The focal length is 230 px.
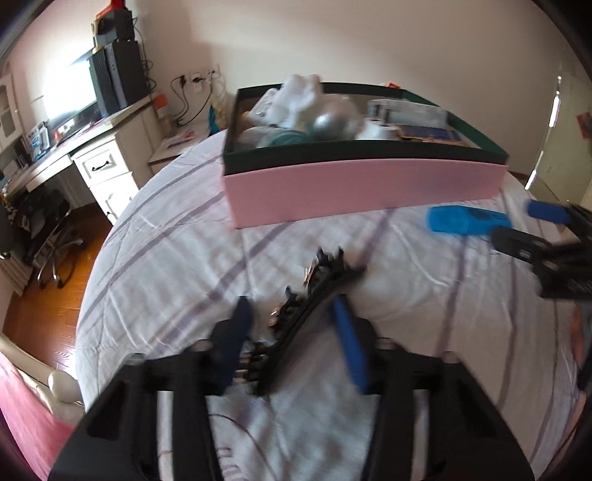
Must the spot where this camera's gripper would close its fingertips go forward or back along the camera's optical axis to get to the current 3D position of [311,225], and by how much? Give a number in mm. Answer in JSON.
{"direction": "forward", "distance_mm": 26}

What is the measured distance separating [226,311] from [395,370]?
0.088 meters

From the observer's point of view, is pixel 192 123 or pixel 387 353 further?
pixel 192 123

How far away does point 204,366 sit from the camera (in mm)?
68

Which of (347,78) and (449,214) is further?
(347,78)

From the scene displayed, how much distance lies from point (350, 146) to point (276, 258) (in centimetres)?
8.4

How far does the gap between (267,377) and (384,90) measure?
16.02 inches

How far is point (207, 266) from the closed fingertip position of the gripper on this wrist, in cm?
5.6

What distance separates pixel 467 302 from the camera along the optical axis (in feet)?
0.356

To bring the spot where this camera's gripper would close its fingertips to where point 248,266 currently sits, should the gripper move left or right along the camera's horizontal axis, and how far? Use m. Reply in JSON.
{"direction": "left", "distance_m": 0.025}

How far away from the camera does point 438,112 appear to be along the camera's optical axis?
191 mm

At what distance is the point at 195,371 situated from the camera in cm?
6.1

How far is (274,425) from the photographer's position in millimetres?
76

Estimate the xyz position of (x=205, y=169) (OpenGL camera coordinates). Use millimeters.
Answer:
(-87, 76, -216)

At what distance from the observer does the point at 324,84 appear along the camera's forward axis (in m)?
0.281

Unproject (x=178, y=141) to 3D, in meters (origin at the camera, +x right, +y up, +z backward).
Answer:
(-0.557, 0.507, -0.952)

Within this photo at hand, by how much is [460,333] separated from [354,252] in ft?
0.282

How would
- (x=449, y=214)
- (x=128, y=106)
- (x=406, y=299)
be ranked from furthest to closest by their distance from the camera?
(x=128, y=106)
(x=449, y=214)
(x=406, y=299)

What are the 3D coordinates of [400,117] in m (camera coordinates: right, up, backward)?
(0.122, 0.139, -0.204)

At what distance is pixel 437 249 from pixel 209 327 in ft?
0.510

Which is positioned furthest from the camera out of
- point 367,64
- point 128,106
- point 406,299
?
point 367,64

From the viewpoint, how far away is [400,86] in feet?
3.462

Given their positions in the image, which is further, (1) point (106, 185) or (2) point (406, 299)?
(1) point (106, 185)

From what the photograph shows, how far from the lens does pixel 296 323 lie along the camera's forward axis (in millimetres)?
104

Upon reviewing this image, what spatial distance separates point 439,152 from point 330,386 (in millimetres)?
171

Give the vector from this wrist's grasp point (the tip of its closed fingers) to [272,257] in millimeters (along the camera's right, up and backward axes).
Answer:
(-11, 26, -9)

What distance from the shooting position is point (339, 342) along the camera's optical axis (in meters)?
0.103
